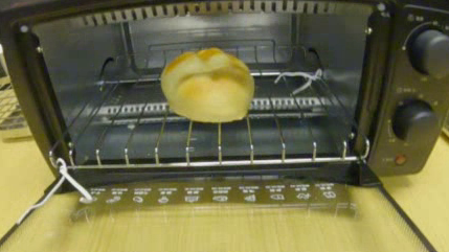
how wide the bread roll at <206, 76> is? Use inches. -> 2.4 inches.
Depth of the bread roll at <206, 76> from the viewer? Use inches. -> 8.6 inches.
